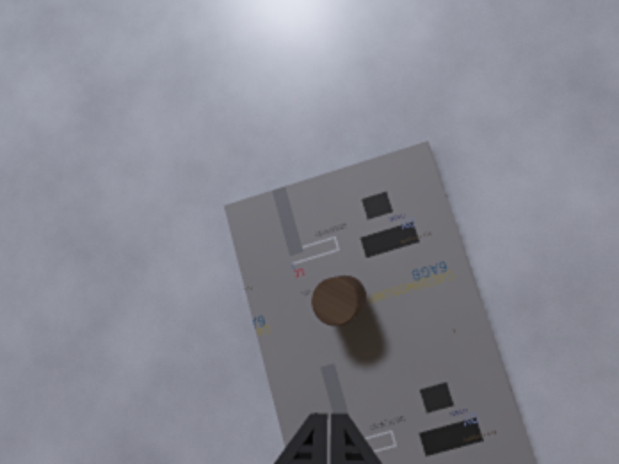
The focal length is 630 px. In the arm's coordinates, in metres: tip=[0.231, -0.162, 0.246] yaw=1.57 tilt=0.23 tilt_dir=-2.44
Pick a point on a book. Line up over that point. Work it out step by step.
Book: pixel (402, 335)
Going straight down, the gripper lands at: (383, 333)
Error right in the image ≈ 0.010 m
Error up in the image ≈ -0.001 m
Image right, in the arm's axes = (cos(yaw), sin(yaw)) = (cos(1.57), sin(1.57)) = (0.001, 1.000)
Image up, in the arm's axes = (-sin(yaw), cos(yaw)) = (-1.000, 0.001)
Move = error right × image right + error up × image up = 0.010 × (0.001, 1.000) + (-0.001) × (-1.000, 0.001) = (0.001, 0.010) m
New position = tip + move = (0.231, -0.162) + (0.001, 0.010) = (0.232, -0.152) m
Distance to move = √(0.001² + 0.010²) = 0.010 m
Lined up before the move (within 0.02 m)? 0.010 < 0.02, so yes
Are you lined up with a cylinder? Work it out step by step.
Cylinder: pixel (338, 299)
Going straight down, the gripper lands at: (383, 333)
Error right in the image ≈ -0.018 m
Error up in the image ≈ 0.019 m
Image right, in the arm's axes = (cos(yaw), sin(yaw)) = (cos(1.57), sin(1.57)) = (0.001, 1.000)
Image up, in the arm's axes = (-sin(yaw), cos(yaw)) = (-1.000, 0.001)
Move = error right × image right + error up × image up = -0.018 × (0.001, 1.000) + 0.019 × (-1.000, 0.001) = (-0.019, -0.018) m
New position = tip + move = (0.231, -0.162) + (-0.019, -0.018) = (0.212, -0.180) m
Distance to move = √((-0.019)² + (-0.018)²) = 0.026 m
Lined up (within 0.02 m)? 0.026 ≥ 0.02, so no
